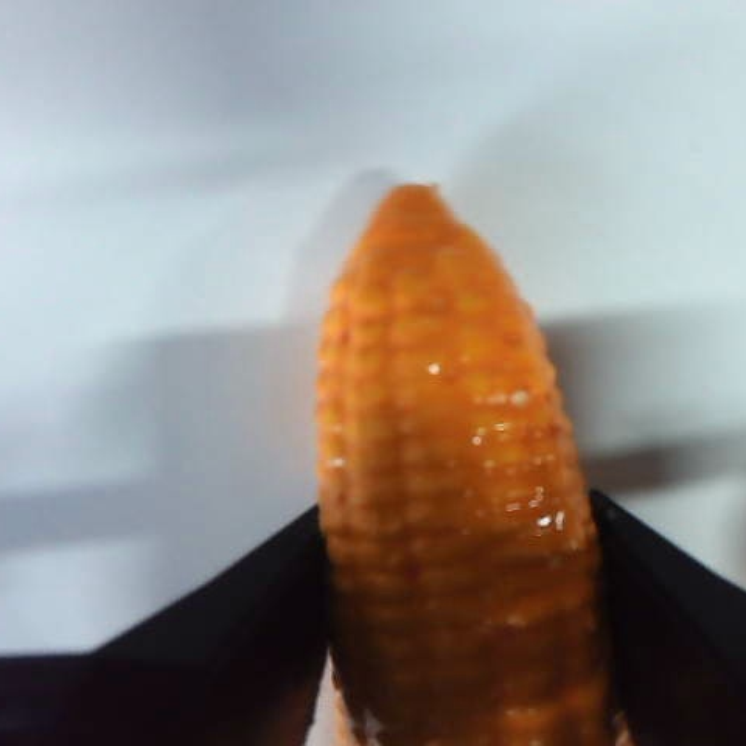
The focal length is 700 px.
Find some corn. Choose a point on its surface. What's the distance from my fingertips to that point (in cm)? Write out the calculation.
Where the fingertips would meet: at (465, 516), depth: about 13.3 cm
Corn: at (470, 636), depth: about 9.6 cm
Forward = object depth - fingertip depth = 9.6 - 13.3 = -3.7 cm
Right of the fingertips: about 0.1 cm
Down from the fingertips: about 0.9 cm
Total distance = sqrt(forward^2 + right^2 + down^2) = sqrt((-3.7)^2 + 0.1^2 + 0.9^2) = 3.8 cm
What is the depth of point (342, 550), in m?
0.103
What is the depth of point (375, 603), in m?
0.099
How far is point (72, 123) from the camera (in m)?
0.135
